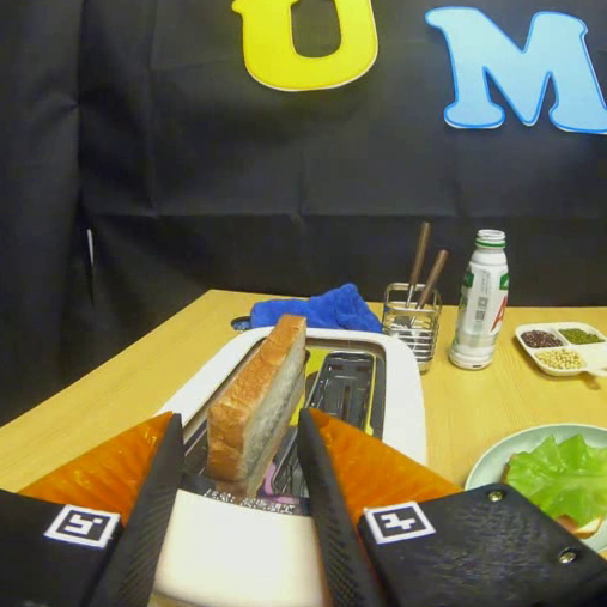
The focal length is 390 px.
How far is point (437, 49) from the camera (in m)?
0.580
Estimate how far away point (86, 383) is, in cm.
49.0
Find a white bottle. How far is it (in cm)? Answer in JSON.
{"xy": [486, 279], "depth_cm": 41.9}
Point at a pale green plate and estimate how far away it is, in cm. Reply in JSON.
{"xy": [523, 441], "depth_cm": 26.3}
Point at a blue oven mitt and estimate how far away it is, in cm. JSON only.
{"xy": [337, 309], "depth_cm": 53.7}
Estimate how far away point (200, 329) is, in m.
0.650
